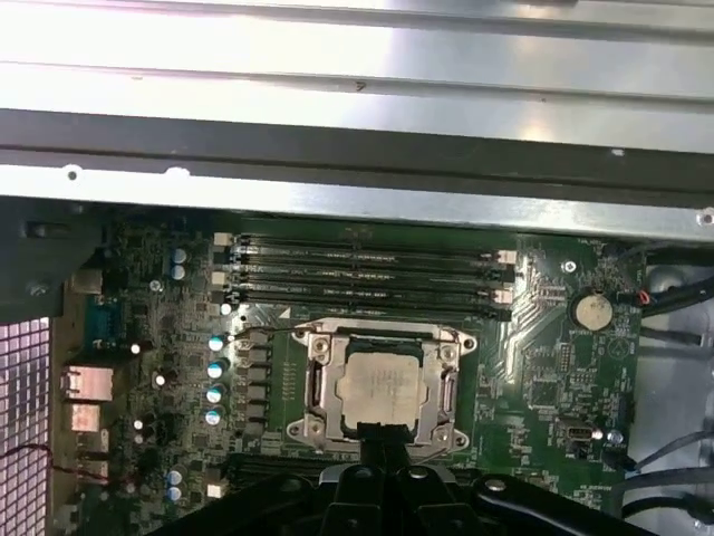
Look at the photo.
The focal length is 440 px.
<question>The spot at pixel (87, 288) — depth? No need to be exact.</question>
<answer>0.22 m</answer>
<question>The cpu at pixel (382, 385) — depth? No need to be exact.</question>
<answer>0.24 m</answer>
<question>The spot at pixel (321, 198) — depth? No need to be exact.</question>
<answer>0.10 m</answer>
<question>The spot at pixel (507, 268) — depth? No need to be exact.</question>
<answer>0.23 m</answer>
